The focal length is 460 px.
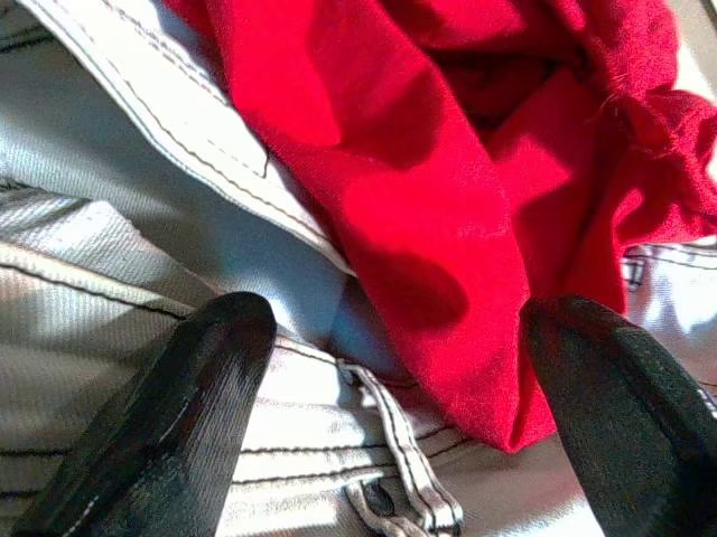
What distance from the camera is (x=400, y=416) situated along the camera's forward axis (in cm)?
11.6

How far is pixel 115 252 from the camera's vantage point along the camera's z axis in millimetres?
93

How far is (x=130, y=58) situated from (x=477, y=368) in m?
0.104

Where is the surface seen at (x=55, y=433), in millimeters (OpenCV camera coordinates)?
(-52, 28, 76)

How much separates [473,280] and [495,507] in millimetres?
57

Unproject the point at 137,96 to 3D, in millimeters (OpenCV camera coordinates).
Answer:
(-43, -33, 87)

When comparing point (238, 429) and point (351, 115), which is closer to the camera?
point (238, 429)

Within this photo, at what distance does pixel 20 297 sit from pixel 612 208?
0.154 m

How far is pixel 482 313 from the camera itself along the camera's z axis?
0.388ft

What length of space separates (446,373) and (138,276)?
0.077m

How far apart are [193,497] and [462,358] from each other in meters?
0.073

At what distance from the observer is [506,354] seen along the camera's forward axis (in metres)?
0.119

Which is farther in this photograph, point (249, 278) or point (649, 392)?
point (249, 278)

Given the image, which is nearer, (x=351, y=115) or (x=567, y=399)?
(x=567, y=399)

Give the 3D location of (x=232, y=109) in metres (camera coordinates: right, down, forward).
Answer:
(-0.030, -0.037, 0.105)

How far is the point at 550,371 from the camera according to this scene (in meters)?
0.095

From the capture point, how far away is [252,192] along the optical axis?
0.343ft

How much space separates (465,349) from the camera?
0.387 feet

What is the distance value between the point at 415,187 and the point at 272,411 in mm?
64

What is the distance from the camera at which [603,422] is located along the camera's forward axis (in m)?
0.076

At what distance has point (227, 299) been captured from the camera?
8.6 centimetres
